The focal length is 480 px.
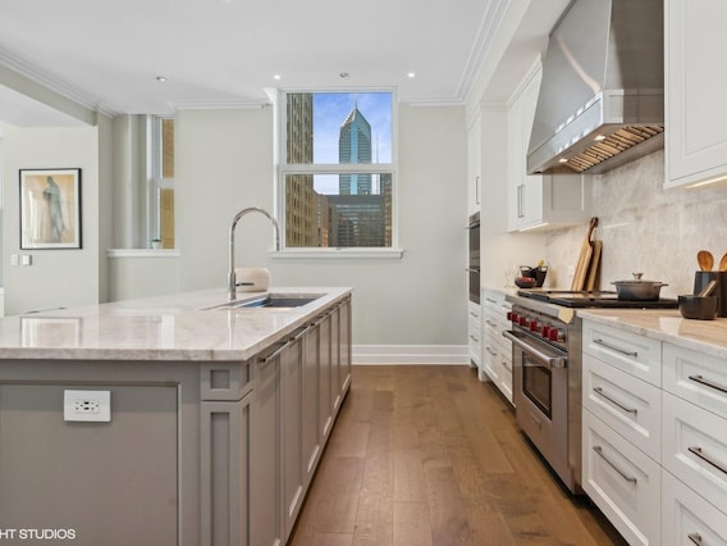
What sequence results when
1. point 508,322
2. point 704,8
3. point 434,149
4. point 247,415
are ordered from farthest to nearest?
point 434,149, point 508,322, point 704,8, point 247,415

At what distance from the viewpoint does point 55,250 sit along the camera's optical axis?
217 inches

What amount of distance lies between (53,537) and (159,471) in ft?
1.12

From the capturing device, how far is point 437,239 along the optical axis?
5.16 m

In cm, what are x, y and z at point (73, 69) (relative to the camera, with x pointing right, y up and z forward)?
(-270, 189, 458)

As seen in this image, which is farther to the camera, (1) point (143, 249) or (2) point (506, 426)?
(1) point (143, 249)

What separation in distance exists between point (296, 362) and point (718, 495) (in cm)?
139

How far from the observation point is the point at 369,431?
305cm

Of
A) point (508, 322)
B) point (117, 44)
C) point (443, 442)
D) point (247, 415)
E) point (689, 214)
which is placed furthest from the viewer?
point (117, 44)

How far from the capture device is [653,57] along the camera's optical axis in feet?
6.99

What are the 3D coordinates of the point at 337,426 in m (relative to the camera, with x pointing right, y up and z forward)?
(-0.17, -1.00, 3.15)

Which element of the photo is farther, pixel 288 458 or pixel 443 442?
pixel 443 442

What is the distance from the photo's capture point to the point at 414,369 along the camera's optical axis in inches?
192

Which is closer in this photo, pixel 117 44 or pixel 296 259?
pixel 117 44

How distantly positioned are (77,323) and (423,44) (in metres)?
3.40

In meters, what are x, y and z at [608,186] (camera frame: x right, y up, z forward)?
(1.60, 0.56, 3.10)

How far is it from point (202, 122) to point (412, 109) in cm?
230

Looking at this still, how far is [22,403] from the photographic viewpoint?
1.29 m

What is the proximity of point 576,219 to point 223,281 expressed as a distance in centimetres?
368

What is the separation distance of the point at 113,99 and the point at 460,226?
3.99 m

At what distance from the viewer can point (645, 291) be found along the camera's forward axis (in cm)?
215

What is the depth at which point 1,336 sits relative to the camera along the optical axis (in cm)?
141

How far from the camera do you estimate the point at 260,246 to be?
17.5 feet
